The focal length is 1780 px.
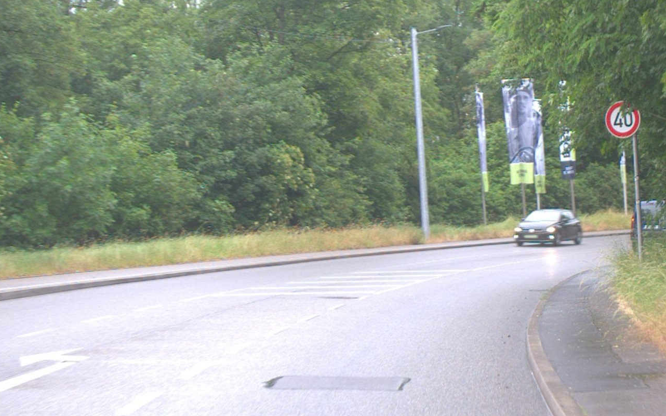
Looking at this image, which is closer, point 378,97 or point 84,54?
point 84,54

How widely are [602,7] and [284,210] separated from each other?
42709mm

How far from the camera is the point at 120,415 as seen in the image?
536 inches

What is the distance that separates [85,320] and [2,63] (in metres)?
35.8

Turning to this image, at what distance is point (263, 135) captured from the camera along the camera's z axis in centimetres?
6520

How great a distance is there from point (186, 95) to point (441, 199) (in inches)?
585

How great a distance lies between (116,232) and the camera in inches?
2144

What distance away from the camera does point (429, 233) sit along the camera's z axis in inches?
2838

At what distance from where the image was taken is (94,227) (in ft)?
180

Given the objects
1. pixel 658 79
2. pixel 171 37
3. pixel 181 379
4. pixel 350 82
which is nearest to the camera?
pixel 181 379

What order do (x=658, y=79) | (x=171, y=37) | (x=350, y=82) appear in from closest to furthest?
(x=658, y=79) < (x=171, y=37) < (x=350, y=82)

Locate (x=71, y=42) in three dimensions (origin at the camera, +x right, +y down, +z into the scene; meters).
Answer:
(-9.02, -5.68, 61.34)

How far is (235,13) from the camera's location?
7935 centimetres

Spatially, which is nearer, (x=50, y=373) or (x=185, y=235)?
(x=50, y=373)

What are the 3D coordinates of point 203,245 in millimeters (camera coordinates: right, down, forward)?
(-3900, 1126, 53505)

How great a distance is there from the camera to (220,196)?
64.0 m

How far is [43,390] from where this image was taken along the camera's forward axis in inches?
595

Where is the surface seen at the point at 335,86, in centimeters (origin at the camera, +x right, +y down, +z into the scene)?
(10, -513, 7599)

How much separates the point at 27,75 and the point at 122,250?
48.6 ft

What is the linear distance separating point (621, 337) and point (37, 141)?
3760cm

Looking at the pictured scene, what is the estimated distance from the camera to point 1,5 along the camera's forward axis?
59.7 m

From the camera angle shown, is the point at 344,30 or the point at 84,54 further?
the point at 344,30

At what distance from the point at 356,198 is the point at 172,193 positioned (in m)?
15.4
